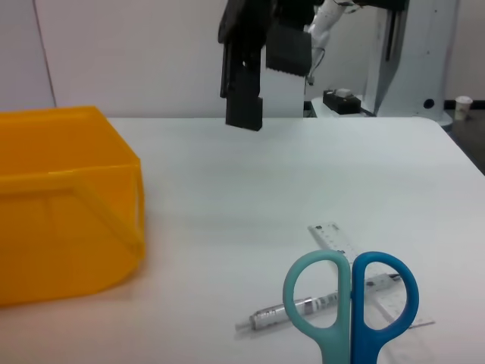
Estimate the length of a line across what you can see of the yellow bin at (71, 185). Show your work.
Real size ≈ 17.0 cm
Edge pixels: (71, 108), (71, 296)
Apparent size = 296 − 108 = 188 px
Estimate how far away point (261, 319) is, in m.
0.347
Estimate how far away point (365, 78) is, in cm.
241.1
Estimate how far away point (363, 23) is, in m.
2.281
